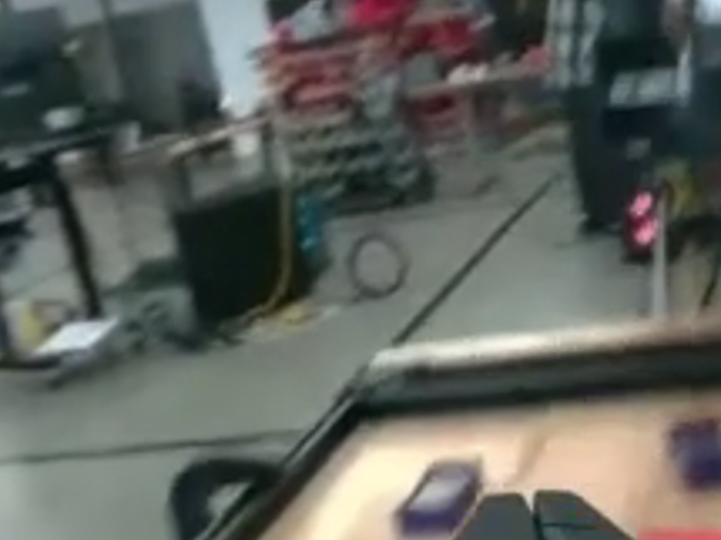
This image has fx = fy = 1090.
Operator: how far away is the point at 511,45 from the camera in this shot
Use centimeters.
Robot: 510cm
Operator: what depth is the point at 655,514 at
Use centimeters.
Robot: 56cm
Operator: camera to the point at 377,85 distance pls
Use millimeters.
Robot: 5210mm
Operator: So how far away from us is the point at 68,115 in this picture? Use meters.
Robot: 3.93m
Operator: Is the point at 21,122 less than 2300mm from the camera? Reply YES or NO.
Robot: NO
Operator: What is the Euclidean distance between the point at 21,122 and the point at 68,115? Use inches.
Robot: 6in
